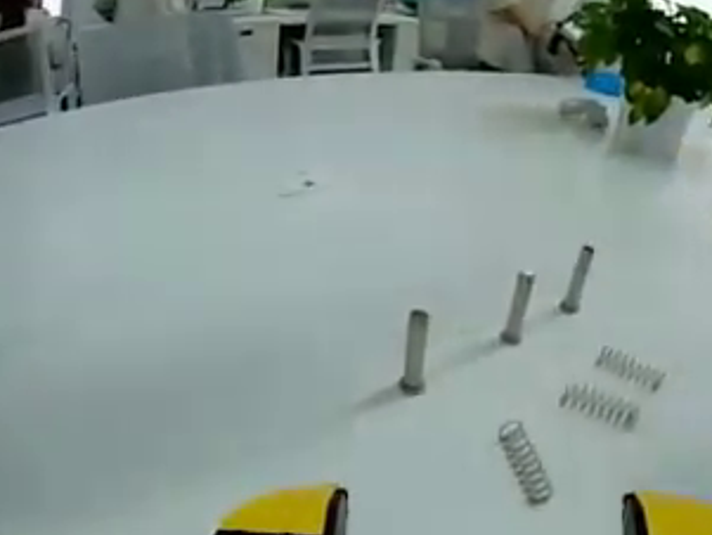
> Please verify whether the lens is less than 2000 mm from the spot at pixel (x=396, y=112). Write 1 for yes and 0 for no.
1
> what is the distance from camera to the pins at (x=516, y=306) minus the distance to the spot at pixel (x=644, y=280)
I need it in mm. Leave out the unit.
-95
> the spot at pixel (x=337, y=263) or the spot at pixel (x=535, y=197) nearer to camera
spot at pixel (x=337, y=263)
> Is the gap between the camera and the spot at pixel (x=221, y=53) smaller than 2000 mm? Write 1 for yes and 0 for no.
1
